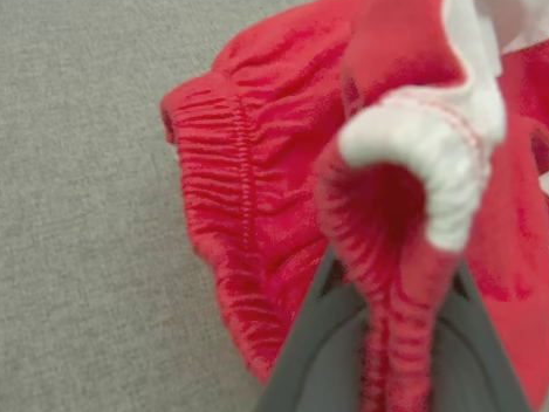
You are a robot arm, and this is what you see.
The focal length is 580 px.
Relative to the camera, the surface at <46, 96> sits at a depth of 0.236 m.
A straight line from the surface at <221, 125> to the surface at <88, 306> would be 0.069 m long.
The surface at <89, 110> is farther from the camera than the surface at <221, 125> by 0.091 m.
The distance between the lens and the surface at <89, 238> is 0.187 m.
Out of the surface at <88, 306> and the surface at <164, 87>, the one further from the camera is the surface at <164, 87>.
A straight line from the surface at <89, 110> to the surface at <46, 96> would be 0.020 m long.
